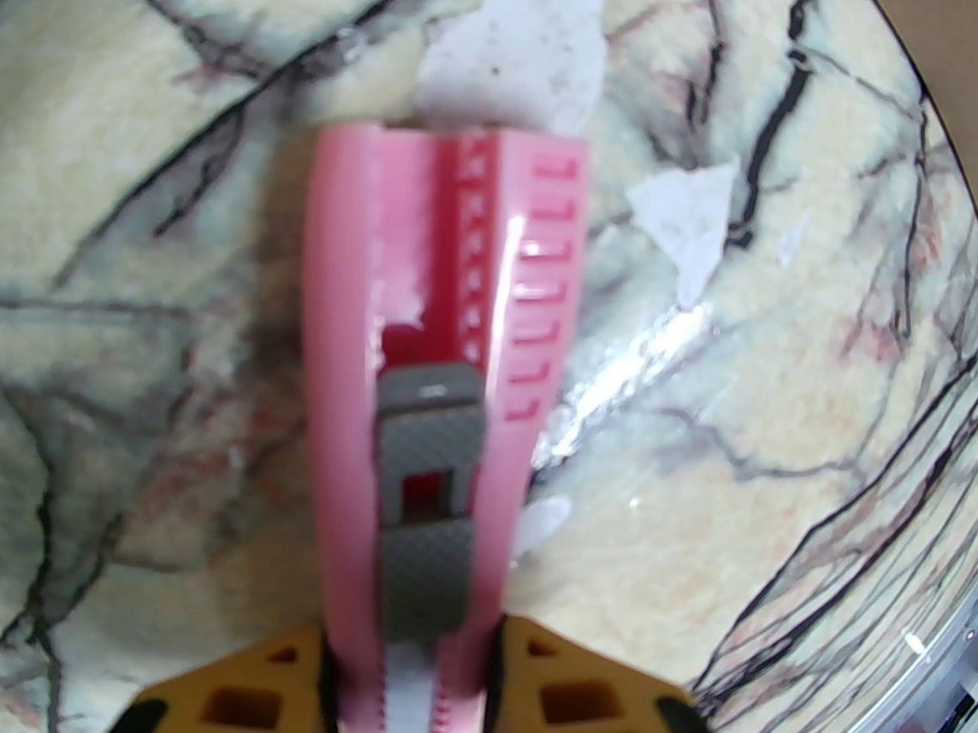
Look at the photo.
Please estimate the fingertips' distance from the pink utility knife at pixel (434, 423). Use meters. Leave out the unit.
0.047
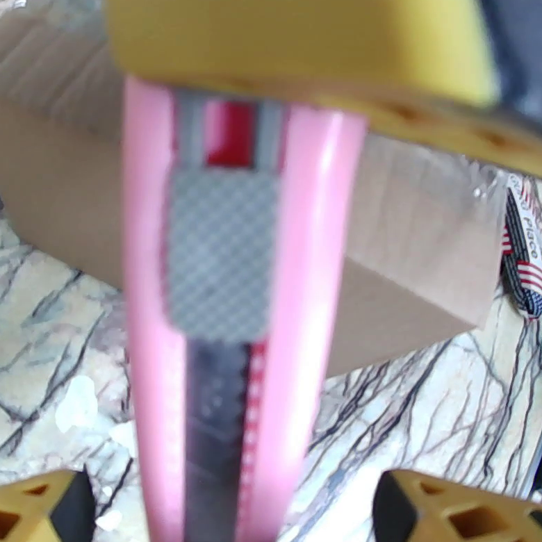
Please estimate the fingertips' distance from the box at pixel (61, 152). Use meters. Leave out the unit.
0.130
